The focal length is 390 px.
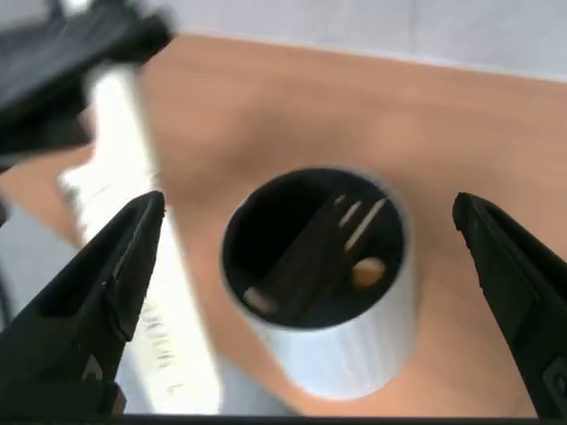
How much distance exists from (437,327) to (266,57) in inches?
27.49

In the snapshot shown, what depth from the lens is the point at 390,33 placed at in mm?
677

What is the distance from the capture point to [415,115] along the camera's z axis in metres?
0.650

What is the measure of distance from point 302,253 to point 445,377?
231 millimetres

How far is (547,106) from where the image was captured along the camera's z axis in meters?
0.576

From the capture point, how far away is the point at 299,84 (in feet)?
2.620

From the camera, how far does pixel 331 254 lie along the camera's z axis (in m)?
0.295

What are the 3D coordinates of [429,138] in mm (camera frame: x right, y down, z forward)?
(231, -117, 608)

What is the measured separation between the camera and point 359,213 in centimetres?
30.9

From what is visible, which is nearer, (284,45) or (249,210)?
(249,210)

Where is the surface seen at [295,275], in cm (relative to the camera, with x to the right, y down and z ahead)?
(0.9, 4.8, 29.2)

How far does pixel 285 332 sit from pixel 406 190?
0.353m

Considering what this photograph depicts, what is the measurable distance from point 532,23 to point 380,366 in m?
0.522

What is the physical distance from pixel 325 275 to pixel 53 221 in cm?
68.3

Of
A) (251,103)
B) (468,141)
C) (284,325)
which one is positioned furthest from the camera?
(251,103)

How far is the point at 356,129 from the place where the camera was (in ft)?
2.197

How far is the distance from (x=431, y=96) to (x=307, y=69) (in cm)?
27.7

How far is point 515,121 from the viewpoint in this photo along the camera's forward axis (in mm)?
579

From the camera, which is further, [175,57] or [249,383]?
[175,57]

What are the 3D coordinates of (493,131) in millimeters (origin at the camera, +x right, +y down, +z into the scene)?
(317, -123, 580)

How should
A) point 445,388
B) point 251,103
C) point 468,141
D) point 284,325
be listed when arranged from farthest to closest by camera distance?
point 251,103 > point 468,141 > point 445,388 > point 284,325

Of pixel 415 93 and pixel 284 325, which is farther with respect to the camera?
pixel 415 93

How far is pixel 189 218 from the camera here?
0.650 m
